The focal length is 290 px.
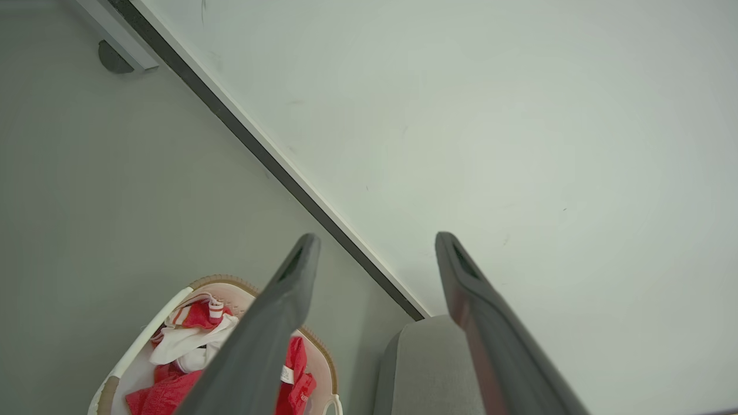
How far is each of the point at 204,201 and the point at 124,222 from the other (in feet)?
0.507

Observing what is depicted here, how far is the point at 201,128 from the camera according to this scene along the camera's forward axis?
0.683 m

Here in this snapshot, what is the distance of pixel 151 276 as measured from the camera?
0.459 meters

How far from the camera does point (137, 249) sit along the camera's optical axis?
0.461 meters

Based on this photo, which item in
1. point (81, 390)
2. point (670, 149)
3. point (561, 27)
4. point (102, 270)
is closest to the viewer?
point (81, 390)

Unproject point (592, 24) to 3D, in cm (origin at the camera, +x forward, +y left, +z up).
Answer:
(52.4, -42.0, 34.4)

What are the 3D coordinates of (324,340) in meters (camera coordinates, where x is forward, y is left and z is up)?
(0.682, 0.107, -0.324)

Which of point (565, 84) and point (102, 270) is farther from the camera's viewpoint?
point (565, 84)

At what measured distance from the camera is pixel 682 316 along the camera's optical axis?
84.4 cm

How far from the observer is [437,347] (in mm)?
647

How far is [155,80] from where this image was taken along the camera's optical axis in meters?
0.642

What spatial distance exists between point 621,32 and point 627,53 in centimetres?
4.4

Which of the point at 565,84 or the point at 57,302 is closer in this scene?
the point at 57,302

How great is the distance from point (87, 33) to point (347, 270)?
2.655ft

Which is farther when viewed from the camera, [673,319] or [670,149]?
[673,319]

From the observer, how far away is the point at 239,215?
65.7 cm

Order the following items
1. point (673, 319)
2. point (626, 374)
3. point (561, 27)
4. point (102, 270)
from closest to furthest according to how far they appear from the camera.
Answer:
point (102, 270) < point (561, 27) < point (673, 319) < point (626, 374)

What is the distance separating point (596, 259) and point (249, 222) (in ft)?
3.097

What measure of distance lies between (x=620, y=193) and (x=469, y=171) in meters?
0.369

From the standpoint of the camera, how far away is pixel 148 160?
1.787 ft

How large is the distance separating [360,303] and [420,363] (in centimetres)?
27.0

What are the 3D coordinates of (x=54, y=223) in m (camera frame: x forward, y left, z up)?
(0.389, 0.449, -0.023)

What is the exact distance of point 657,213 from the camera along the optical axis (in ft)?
2.257
